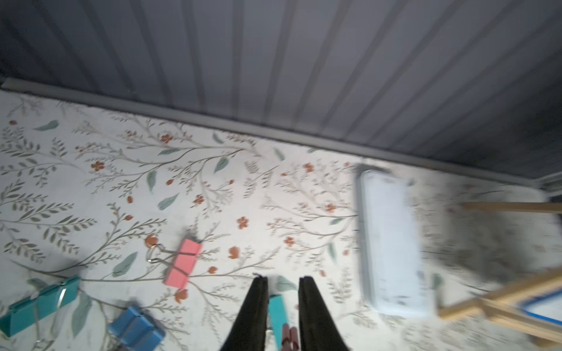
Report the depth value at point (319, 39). ~24.9 cm
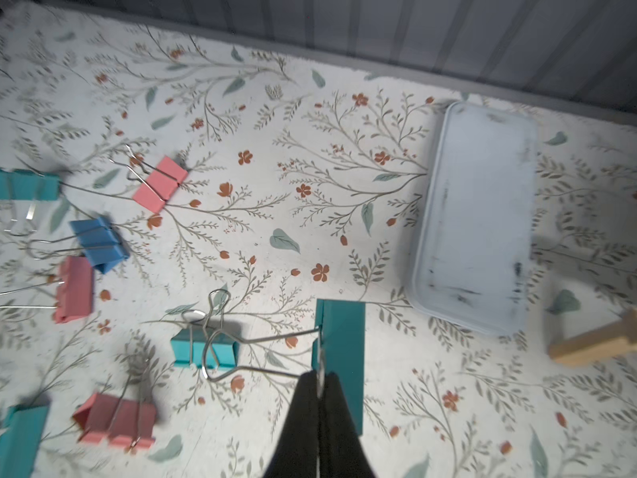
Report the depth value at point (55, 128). ~29.4 cm
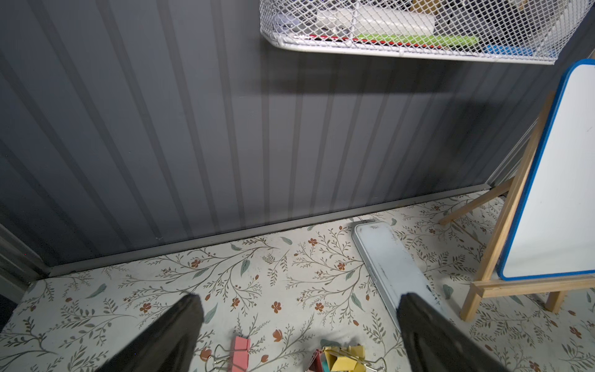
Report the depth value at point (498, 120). ~52.4 cm
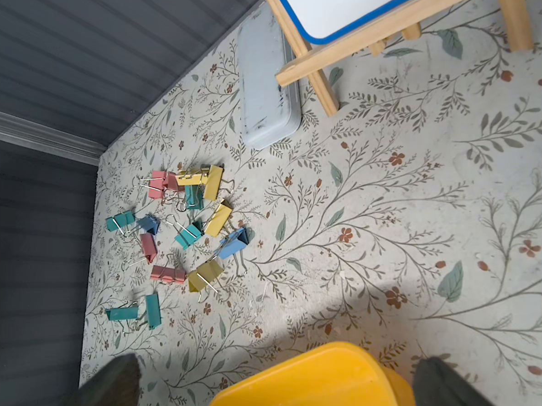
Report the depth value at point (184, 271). ~51.8 cm
